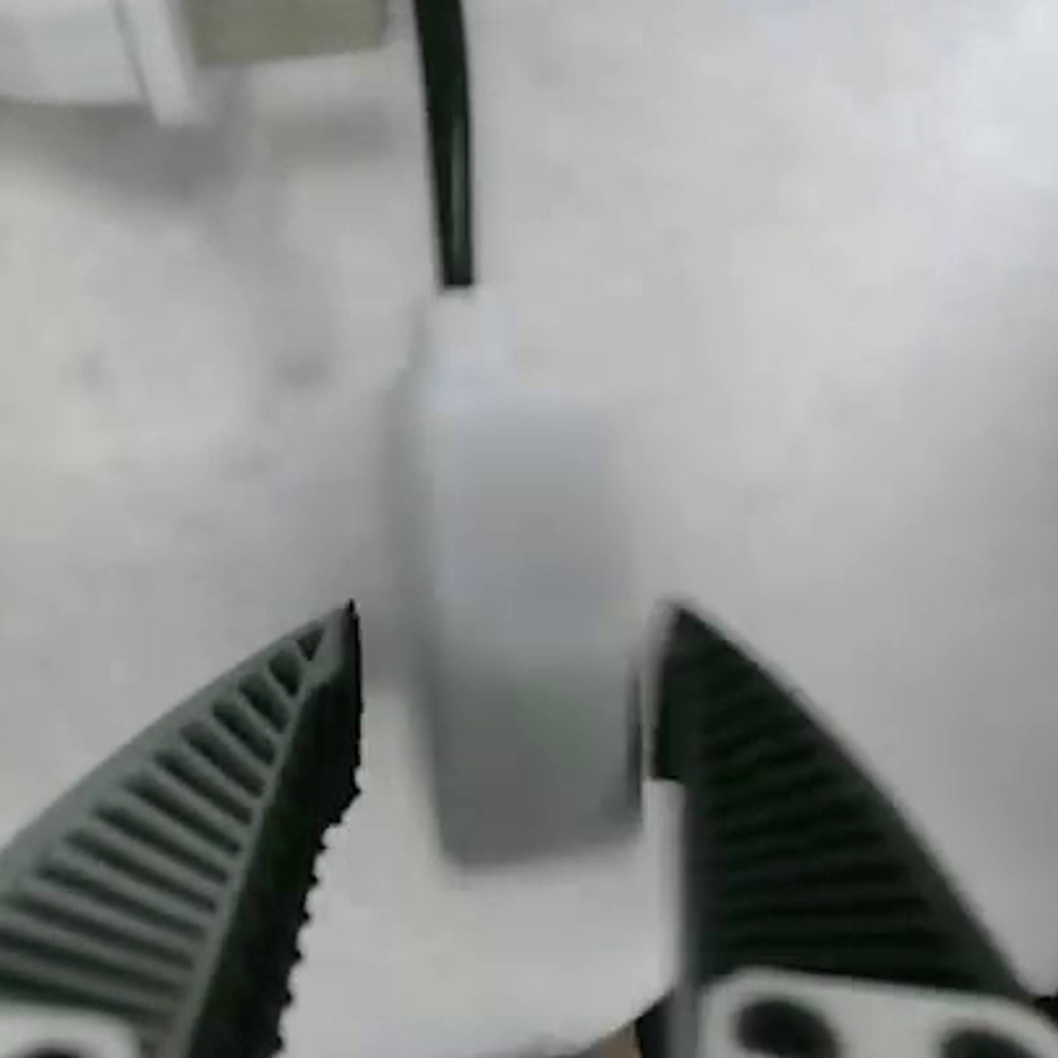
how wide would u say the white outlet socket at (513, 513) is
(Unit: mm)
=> approx. 28 mm
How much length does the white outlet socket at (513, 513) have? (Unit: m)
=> approx. 0.065 m
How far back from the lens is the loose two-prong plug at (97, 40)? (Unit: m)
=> approx. 0.094 m
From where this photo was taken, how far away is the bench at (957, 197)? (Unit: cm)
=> approx. 11.9 cm
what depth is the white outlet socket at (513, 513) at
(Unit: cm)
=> approx. 12.1 cm
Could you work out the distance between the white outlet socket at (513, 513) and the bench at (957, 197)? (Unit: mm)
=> approx. 55 mm
